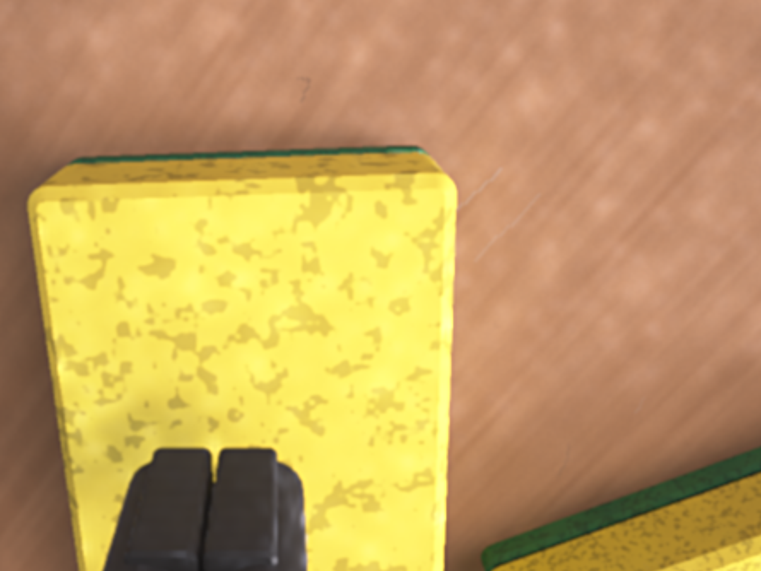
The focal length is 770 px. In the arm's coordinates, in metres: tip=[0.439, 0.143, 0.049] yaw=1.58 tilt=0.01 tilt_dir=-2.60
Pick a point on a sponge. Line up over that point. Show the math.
Sponge: at (264, 351)
Spot straight below the gripper: (227, 435)
Error right in the picture ~ 0.006 m
Error up in the picture ~ 0.016 m
Picture right, in the arm's axes = (cos(yaw), sin(yaw)) = (cos(1.58), sin(1.58)) = (-0.009, 1.000)
Picture up, in the arm's axes = (-sin(yaw), cos(yaw)) = (-1.000, -0.009)
Move = error right * picture right + error up * picture up = 0.006 * (-0.009, 1.000) + 0.016 * (-1.000, -0.009) = (-0.016, 0.006) m
Target = tip + move = (0.439, 0.143) + (-0.016, 0.006) = (0.423, 0.149) m
Length of the move = sqrt((-0.016)**2 + 0.006**2) = 0.017 m
Lined up to begin with (within 0.02 m)? 0.017 < 0.02, so yes
